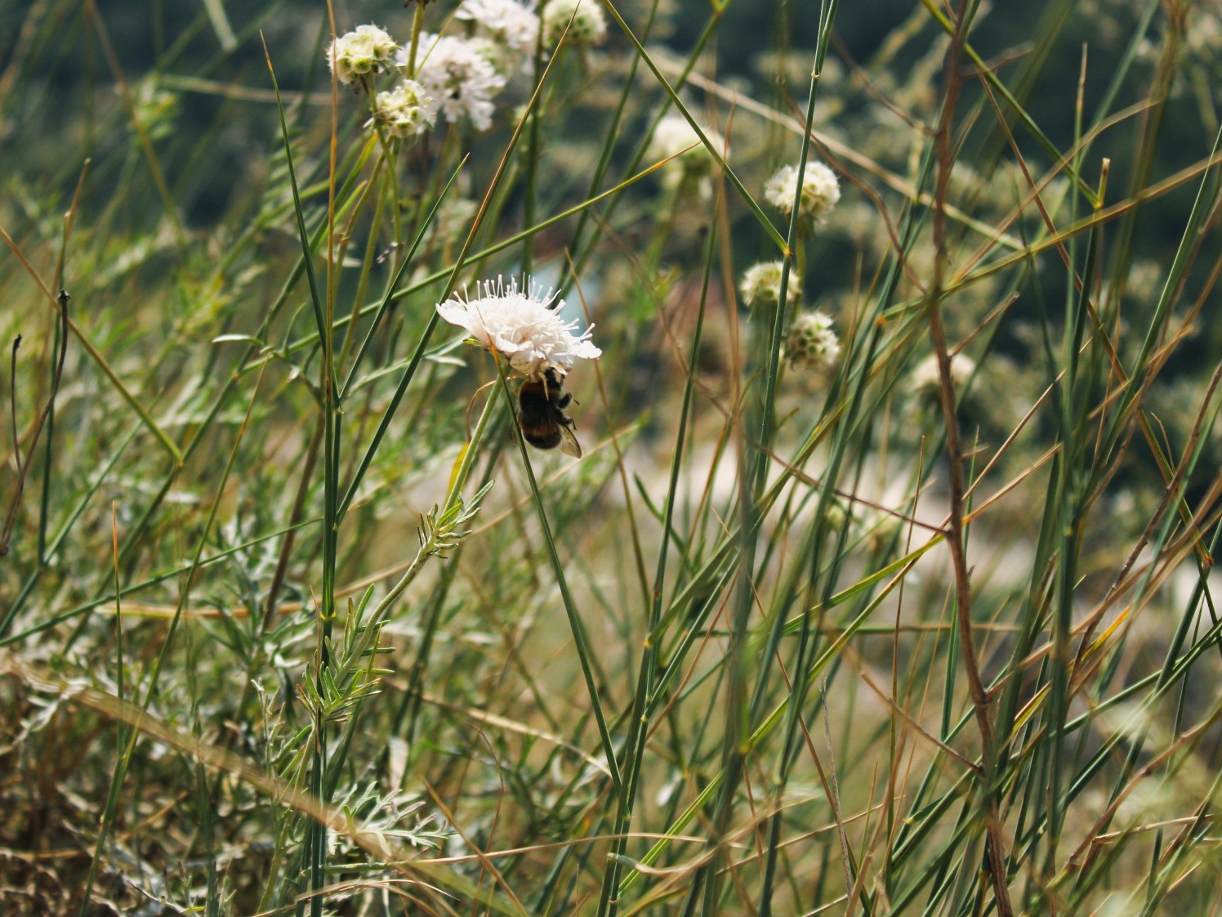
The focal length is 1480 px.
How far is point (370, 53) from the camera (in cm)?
28.1
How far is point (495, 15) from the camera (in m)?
0.334
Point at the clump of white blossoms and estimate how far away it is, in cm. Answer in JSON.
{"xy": [521, 326], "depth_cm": 26.4}
